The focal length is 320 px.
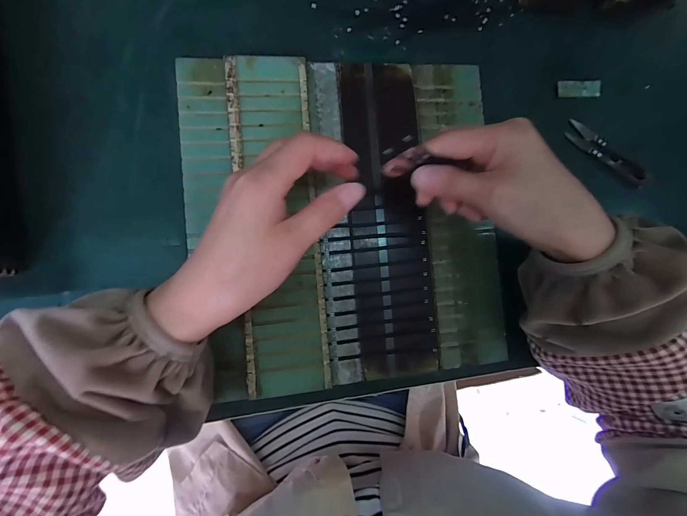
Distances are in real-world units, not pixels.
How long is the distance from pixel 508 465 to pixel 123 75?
4.880 feet

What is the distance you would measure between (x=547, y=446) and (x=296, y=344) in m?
1.169

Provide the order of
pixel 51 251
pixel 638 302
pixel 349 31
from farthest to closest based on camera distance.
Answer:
pixel 349 31 > pixel 51 251 > pixel 638 302

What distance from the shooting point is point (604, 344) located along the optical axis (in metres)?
0.213

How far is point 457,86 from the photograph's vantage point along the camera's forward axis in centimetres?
28.3

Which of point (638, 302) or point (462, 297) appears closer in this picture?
point (638, 302)

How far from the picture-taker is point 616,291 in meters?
0.186

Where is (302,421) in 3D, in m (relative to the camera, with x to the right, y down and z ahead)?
(-0.049, 0.198, 0.383)

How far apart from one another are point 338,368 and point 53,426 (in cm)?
17.2

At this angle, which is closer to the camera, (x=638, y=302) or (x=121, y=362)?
(x=121, y=362)

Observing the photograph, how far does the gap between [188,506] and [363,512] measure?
254 millimetres

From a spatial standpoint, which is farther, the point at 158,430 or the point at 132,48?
the point at 132,48

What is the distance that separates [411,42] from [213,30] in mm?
169

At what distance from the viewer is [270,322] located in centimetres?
24.7

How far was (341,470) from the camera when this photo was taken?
0.728ft

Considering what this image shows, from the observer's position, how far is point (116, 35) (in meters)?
0.245

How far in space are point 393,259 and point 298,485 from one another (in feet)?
0.576

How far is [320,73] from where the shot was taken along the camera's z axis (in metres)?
0.266

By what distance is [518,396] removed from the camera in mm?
1077

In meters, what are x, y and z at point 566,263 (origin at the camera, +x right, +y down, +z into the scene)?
(0.142, 0.004, 0.201)

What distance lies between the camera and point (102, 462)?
0.156 meters

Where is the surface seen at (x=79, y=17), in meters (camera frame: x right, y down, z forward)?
(-0.199, -0.181, 0.239)

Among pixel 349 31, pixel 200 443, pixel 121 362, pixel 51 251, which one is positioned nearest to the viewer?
pixel 121 362
